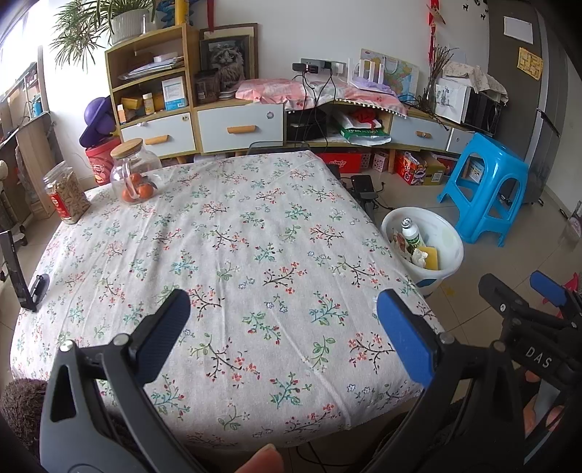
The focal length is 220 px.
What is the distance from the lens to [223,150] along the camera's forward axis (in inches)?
36.88

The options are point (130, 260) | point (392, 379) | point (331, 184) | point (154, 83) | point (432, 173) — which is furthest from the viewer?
point (432, 173)

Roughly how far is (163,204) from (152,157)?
0.406ft

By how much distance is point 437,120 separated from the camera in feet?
3.088

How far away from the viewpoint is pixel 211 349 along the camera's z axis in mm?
222

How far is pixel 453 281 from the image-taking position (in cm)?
64.1

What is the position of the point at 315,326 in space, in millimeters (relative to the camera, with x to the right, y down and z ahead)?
(39, 116, 246)

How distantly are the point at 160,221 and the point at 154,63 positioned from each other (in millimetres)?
848

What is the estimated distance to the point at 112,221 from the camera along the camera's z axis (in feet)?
1.268

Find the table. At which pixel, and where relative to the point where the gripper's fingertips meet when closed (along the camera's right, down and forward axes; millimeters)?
(232,226), offset (-86, -40, 254)

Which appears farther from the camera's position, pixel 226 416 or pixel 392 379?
pixel 392 379

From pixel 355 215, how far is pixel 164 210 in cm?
37.6

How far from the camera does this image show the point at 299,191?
0.461 metres

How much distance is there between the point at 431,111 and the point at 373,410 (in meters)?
1.588

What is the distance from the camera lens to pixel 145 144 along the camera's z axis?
0.842m

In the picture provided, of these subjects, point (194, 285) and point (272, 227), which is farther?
point (272, 227)

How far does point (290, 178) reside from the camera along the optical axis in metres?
0.500

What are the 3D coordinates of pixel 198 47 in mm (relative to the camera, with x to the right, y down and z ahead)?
(-402, -861, 743)
